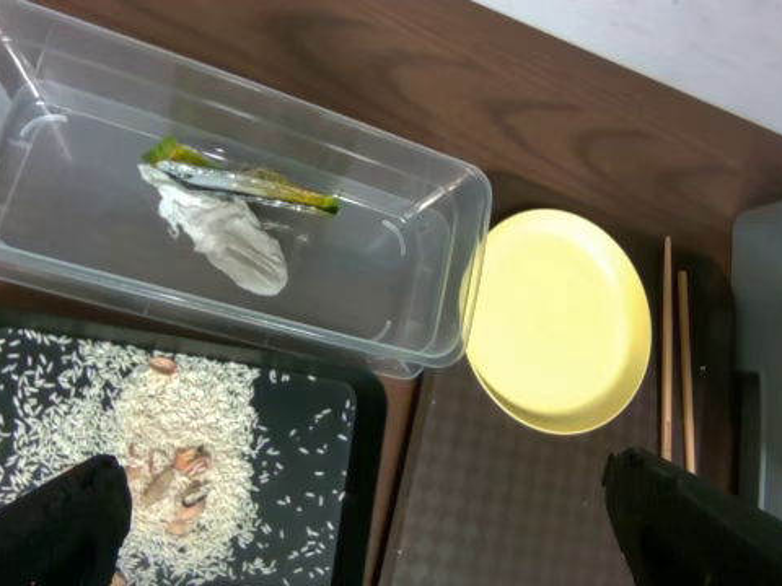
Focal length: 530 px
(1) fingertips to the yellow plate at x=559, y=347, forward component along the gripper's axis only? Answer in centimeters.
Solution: 31.4
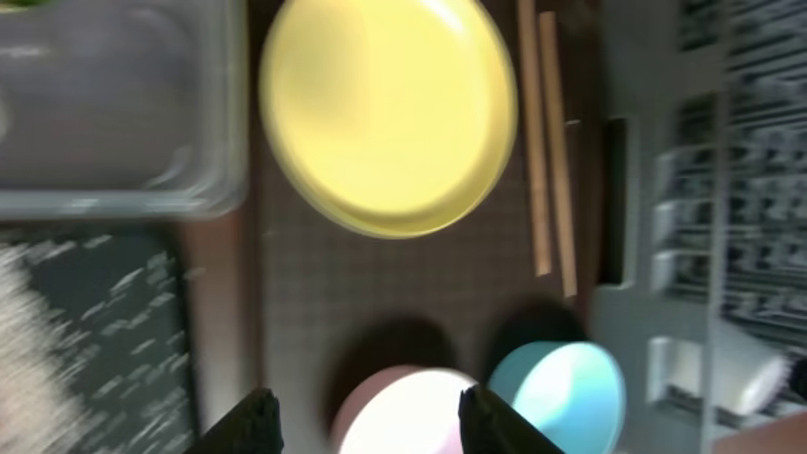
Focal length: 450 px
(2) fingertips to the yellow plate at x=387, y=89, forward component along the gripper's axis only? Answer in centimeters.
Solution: 26.6
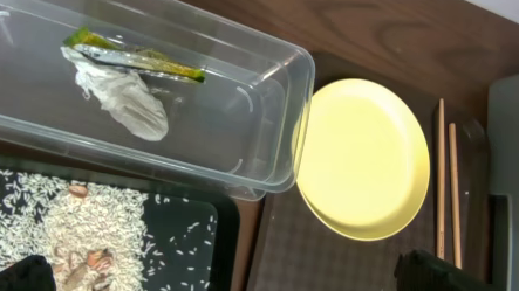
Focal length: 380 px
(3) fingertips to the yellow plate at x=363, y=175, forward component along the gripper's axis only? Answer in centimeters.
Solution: 31.6
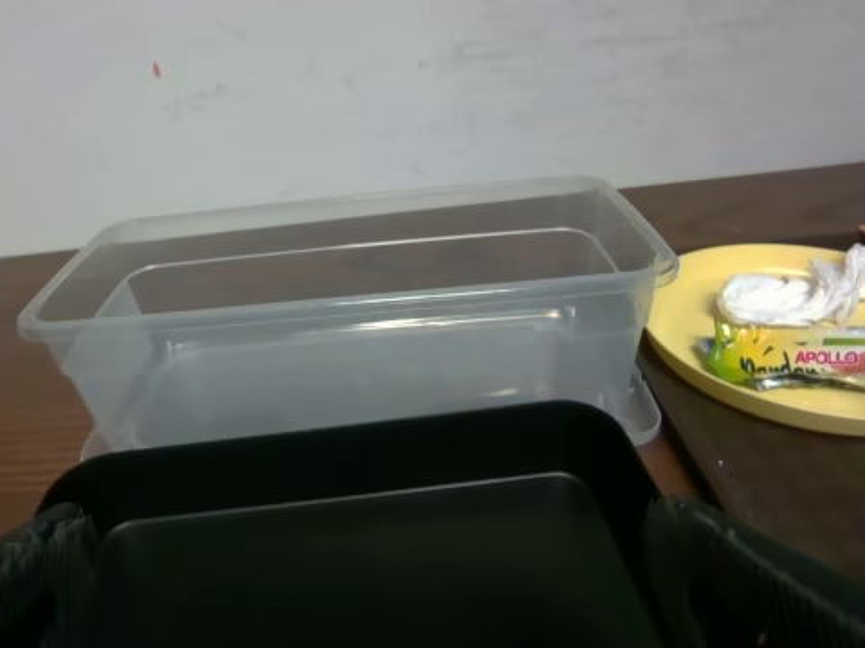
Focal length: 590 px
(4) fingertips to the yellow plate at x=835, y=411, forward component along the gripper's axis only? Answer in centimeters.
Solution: 18.3
